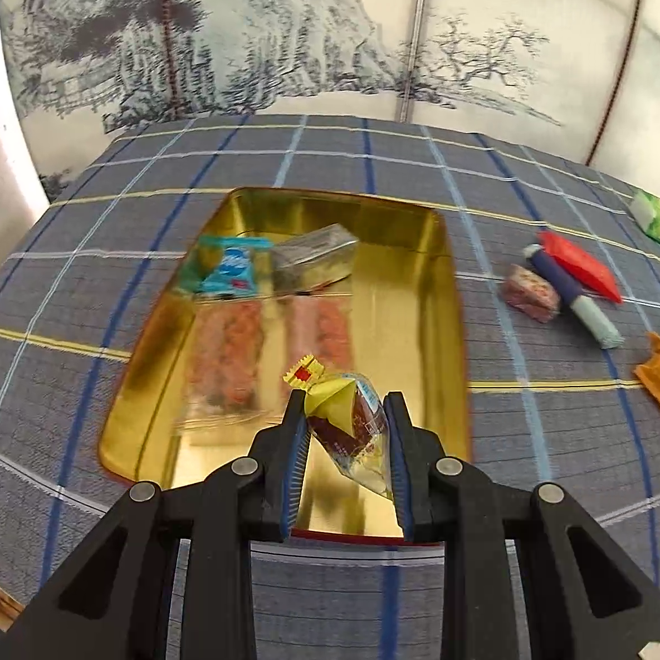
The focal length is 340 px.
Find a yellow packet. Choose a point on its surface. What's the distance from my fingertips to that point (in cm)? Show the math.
Where the fingertips would meet: at (347, 403), depth ≈ 13.1 cm
Yellow packet: at (342, 407), depth ≈ 10.5 cm
Ahead = object depth − fingertip depth = 10.5 − 13.1 = -2.6 cm
Right of the fingertips ≈ -0.1 cm
Down from the fingertips ≈ -0.6 cm
Straight-line distance = √(ahead² + right² + down²) = √((-2.6)² + (-0.1)² + (-0.6)²) = 2.7 cm
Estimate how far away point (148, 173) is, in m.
0.38
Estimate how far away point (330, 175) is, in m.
0.38
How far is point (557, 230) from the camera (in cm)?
36.0
